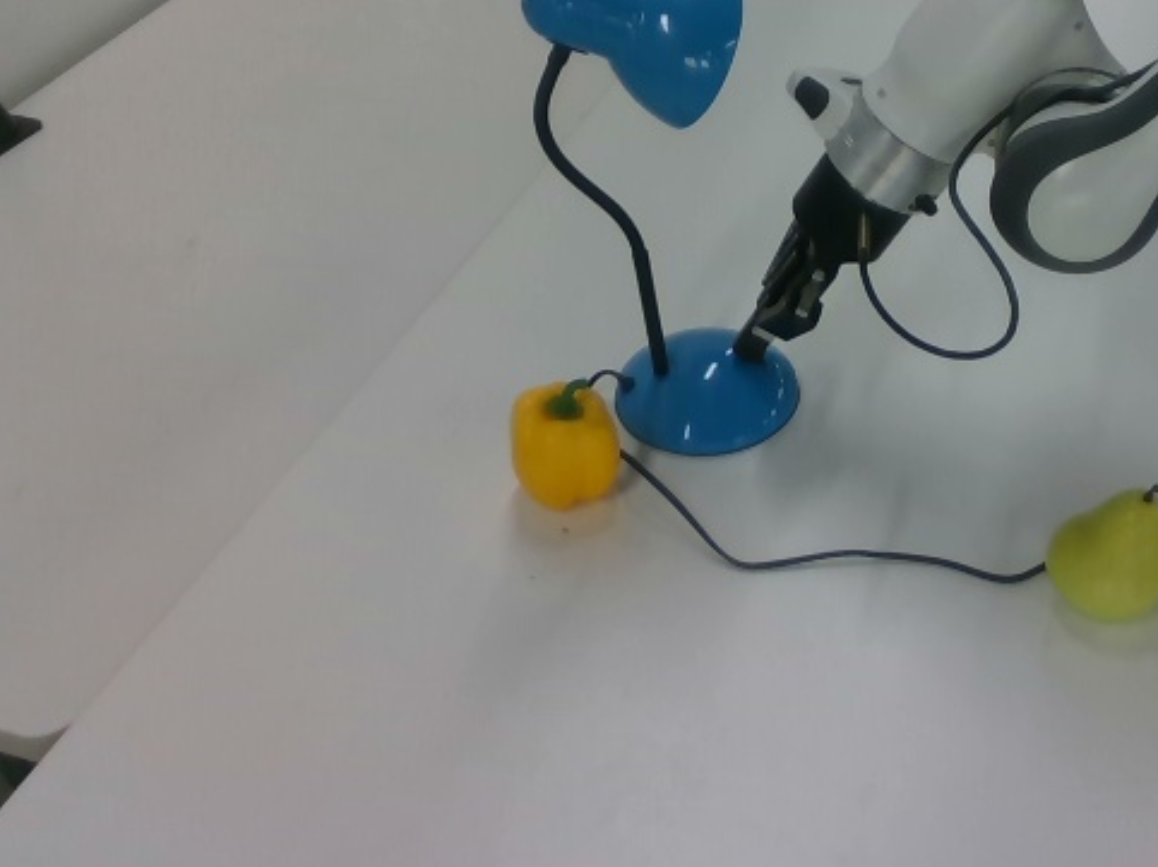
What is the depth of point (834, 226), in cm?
98.3
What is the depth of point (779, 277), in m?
1.03
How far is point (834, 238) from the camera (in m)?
0.99
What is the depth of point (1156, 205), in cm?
85.5
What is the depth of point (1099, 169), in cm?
84.2
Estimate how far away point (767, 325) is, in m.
1.03
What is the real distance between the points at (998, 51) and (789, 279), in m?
0.23
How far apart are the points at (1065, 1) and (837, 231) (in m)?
0.21
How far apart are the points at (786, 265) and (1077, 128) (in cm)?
25.3
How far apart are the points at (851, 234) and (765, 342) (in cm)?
12.7
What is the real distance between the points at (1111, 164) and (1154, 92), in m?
0.05
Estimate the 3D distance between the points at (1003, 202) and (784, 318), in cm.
19.1
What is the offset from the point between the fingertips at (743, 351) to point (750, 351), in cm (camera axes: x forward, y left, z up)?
-1.6, -0.5, 0.1
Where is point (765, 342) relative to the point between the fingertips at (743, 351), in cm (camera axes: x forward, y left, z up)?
-2.4, -1.6, 0.8
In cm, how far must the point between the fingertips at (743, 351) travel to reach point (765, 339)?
3.2
